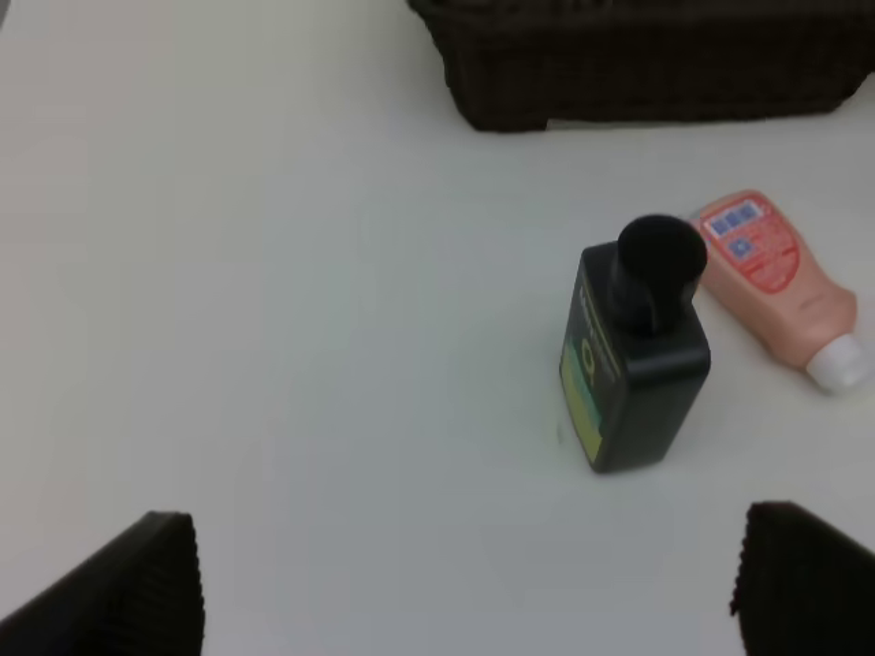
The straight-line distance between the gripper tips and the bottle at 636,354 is 0.20 m.
